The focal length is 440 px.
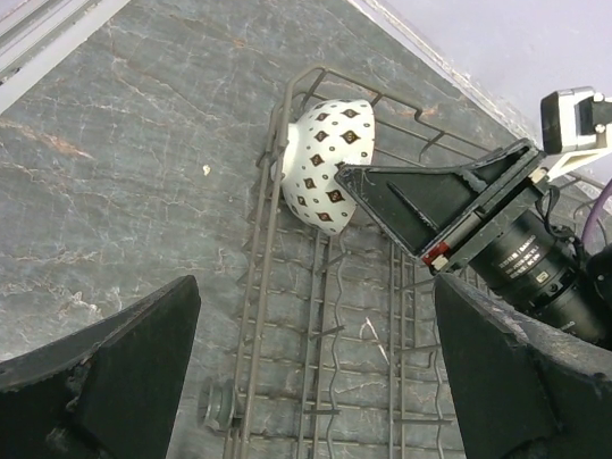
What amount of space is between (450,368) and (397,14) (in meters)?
0.55

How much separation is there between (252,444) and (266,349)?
0.07 meters

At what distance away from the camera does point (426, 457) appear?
1.290ft

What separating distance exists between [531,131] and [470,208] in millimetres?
427

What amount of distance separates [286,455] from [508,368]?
300 millimetres

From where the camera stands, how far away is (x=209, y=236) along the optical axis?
0.38 meters

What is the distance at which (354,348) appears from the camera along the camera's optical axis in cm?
40.1

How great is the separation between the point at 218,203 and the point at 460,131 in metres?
0.35

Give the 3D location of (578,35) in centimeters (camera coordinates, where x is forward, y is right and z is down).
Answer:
(50.1, 31.9, -22.7)

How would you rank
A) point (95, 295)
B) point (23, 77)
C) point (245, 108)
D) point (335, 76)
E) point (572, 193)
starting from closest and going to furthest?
point (95, 295), point (23, 77), point (245, 108), point (335, 76), point (572, 193)

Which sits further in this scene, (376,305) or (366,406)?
(376,305)

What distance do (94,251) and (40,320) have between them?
0.06 meters

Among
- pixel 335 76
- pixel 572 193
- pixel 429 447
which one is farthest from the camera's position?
pixel 572 193

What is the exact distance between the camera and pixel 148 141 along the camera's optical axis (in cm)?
38.6

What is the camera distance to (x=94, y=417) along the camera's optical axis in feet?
0.27

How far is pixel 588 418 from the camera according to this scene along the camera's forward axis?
62mm

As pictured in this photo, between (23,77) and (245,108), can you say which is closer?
(23,77)

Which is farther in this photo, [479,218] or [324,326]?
[324,326]

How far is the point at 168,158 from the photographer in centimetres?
38.9

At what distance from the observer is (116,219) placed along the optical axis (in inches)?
13.87

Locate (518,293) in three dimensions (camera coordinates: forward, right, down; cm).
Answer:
(27.9, 13.7, 4.1)

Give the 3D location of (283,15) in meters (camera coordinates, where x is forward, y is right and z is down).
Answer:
(0.510, -0.026, -0.247)

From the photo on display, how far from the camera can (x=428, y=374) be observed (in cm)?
42.5
